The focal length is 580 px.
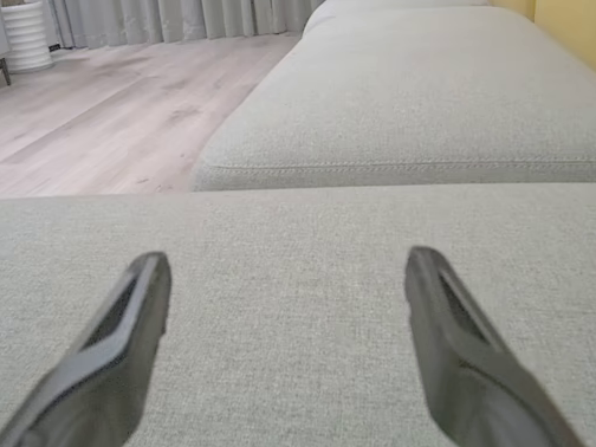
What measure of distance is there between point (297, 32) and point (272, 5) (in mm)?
239

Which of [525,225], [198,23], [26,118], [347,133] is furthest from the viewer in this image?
[198,23]

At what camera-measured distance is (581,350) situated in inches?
10.32

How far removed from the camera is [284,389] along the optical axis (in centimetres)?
25.4

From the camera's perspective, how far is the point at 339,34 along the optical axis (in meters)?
1.188

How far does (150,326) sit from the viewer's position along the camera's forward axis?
93mm

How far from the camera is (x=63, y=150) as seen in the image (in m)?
1.870

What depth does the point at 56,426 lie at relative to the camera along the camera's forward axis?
70mm

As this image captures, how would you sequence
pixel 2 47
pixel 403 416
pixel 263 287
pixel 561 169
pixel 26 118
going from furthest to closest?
pixel 2 47 → pixel 26 118 → pixel 561 169 → pixel 263 287 → pixel 403 416

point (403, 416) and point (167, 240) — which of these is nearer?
point (403, 416)

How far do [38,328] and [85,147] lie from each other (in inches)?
67.37

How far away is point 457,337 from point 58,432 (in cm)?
5.5

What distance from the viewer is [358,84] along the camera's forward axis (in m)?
0.797

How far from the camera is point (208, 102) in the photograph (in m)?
2.276

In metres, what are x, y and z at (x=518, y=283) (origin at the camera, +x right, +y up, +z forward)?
(0.117, -0.032, 0.312)

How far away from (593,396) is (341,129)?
47.9cm

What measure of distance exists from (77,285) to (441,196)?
0.264 m

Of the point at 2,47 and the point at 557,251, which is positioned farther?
the point at 2,47

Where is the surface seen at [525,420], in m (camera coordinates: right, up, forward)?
(0.027, -0.024, 0.070)

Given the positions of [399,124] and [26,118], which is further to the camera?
[26,118]

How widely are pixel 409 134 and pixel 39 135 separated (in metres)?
1.769

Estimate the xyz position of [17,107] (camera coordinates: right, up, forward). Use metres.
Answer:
(-1.231, 0.511, 2.506)

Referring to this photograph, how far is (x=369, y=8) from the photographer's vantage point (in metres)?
1.692
